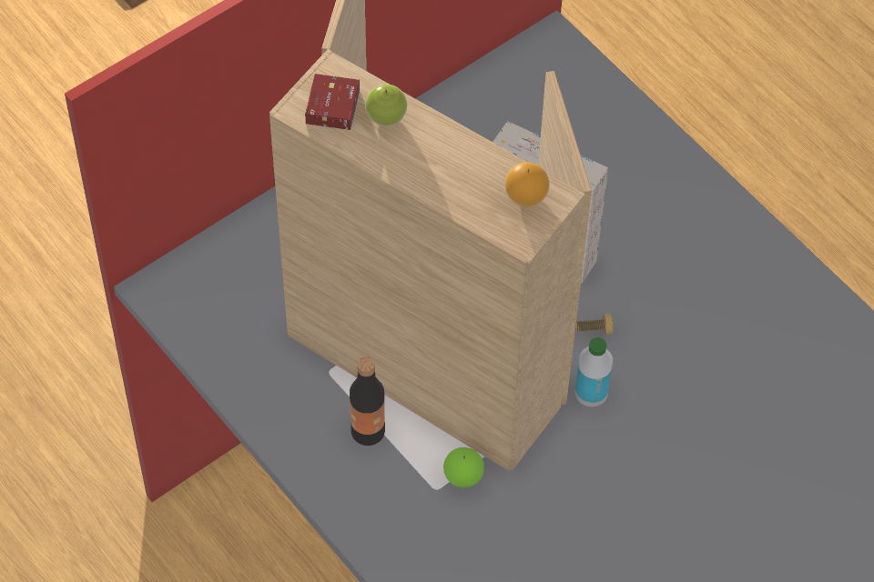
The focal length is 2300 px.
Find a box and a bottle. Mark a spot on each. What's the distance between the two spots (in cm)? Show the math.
Box: at (332, 102), depth: about 359.3 cm
Bottle: at (367, 405), depth: about 393.3 cm
Gap in the image plane: about 49.2 cm
Depth gap = 393.3 - 359.3 = 34.0 cm
Total distance = sqrt(gap in the image plane^2 + depth gap^2) = sqrt(49.2^2 + 34.0^2) = 59.8 cm
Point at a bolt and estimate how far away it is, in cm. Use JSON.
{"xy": [597, 325], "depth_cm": 416.4}
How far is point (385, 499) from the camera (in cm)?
399.5
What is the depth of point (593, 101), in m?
4.468
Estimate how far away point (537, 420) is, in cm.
400.3
